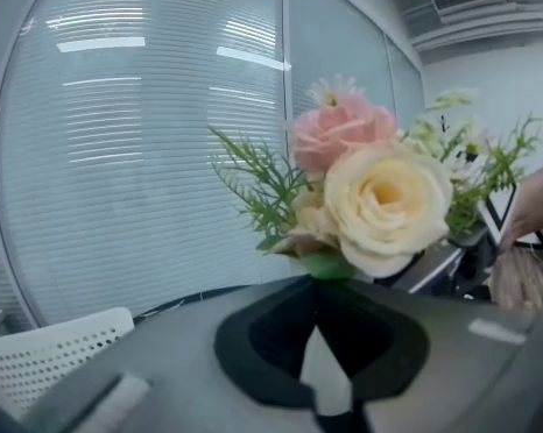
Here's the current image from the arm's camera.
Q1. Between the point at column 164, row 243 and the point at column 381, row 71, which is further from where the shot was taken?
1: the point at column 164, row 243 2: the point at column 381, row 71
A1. 2

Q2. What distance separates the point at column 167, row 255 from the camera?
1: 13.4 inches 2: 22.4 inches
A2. 2

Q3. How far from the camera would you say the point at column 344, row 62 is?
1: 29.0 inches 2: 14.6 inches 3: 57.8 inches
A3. 1

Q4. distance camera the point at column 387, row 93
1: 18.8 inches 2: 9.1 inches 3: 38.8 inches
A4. 3

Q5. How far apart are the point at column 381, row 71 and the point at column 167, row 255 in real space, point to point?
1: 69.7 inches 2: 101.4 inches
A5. 1

